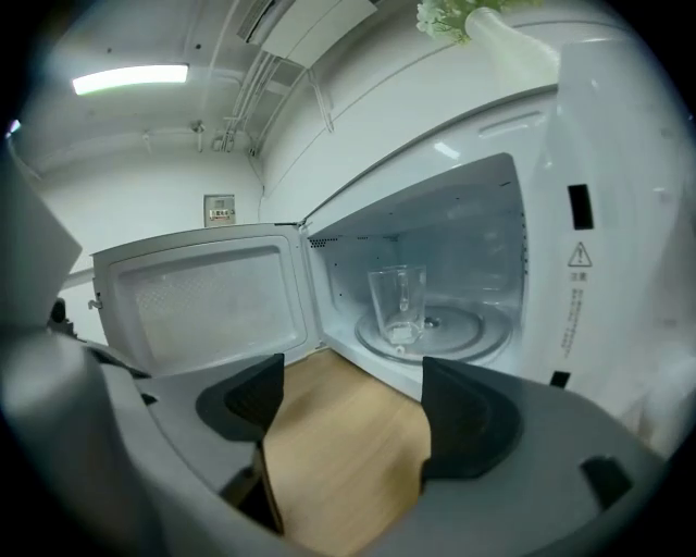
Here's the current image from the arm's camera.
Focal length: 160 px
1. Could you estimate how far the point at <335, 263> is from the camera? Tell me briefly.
Maybe 12.9 inches.
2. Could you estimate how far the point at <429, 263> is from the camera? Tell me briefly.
Maybe 14.7 inches.
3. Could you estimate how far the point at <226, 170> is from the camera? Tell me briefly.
Maybe 77.8 inches.
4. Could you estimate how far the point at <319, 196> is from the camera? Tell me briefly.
Maybe 53.7 inches.
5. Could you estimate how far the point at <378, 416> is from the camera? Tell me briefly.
Maybe 6.0 inches.
